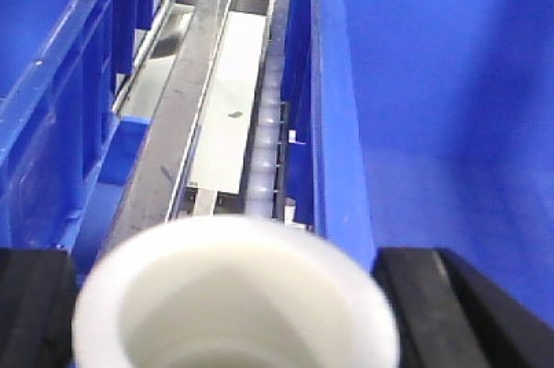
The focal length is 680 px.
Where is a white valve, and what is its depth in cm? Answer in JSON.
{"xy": [234, 334], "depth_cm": 11.0}
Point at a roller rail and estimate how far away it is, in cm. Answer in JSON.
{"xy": [264, 118], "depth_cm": 63.8}
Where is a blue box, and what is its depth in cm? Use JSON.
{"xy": [483, 164], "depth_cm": 56.5}
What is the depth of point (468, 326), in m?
0.093
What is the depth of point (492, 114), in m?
0.540
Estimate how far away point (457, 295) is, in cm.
9.8
